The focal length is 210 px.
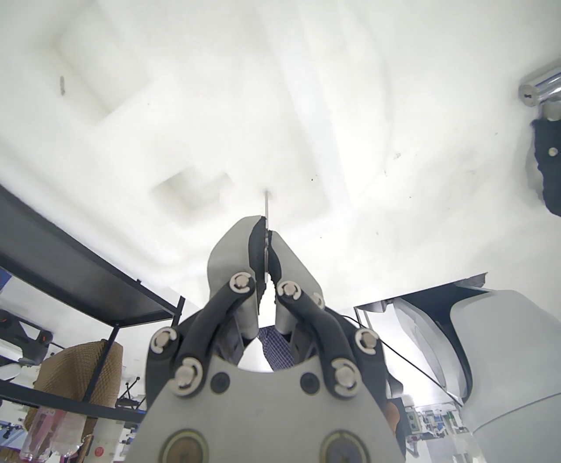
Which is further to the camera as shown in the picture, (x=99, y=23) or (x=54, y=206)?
(x=54, y=206)

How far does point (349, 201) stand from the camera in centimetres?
19.4

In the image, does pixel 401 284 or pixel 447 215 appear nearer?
pixel 447 215

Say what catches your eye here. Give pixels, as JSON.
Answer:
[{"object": "key", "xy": [267, 204]}]

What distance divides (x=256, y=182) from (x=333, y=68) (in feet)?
0.279

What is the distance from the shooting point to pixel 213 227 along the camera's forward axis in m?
0.159

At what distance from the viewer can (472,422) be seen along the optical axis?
0.311 metres

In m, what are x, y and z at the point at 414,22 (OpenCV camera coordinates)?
(0.084, -0.123, 0.108)

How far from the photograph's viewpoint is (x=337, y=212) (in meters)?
0.203

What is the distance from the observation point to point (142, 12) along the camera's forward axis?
0.077 meters

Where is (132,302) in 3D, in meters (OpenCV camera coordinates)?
(-0.486, 0.241, 0.730)

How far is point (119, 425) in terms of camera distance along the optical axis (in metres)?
0.545

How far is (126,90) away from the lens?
0.320ft

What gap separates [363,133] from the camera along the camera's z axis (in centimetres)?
15.3

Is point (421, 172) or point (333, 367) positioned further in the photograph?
point (421, 172)

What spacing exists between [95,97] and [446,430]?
24.398ft

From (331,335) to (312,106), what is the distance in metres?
0.138

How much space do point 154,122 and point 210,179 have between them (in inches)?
1.65
